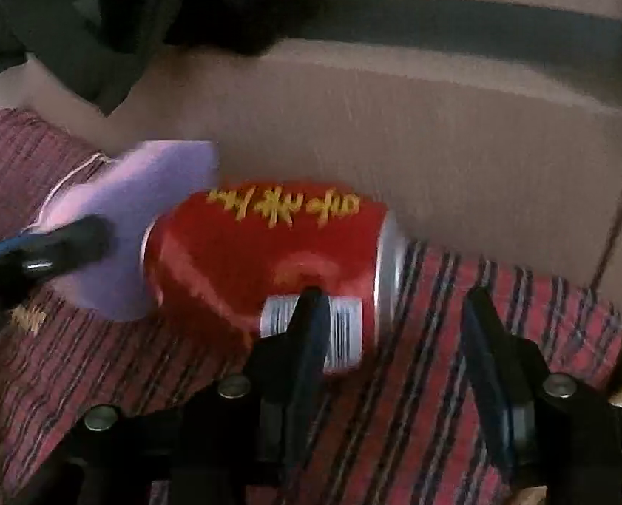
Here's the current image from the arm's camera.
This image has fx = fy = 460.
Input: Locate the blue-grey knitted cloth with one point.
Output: I can't see the blue-grey knitted cloth here.
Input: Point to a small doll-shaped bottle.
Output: This image doesn't seem to have a small doll-shaped bottle in it.
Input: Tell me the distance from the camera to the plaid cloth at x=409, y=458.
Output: 15.8 centimetres
